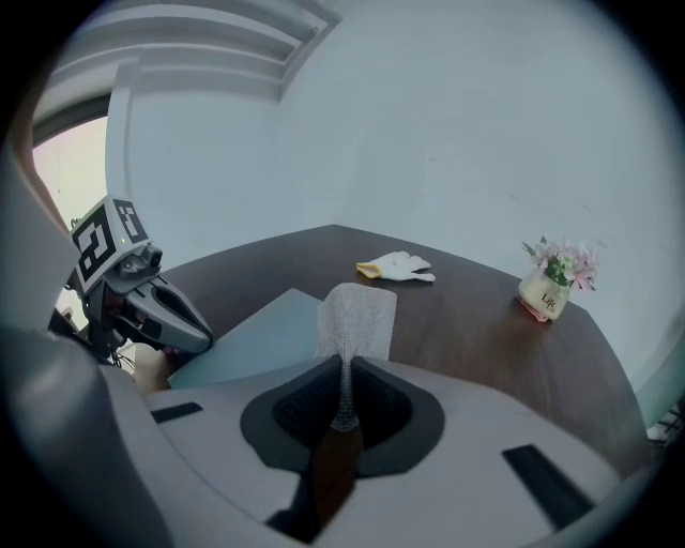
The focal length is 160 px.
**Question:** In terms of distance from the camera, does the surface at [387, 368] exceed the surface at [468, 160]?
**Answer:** No

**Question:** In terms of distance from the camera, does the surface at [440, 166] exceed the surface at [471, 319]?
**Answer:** Yes

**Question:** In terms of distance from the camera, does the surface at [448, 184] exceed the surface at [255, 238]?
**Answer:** No

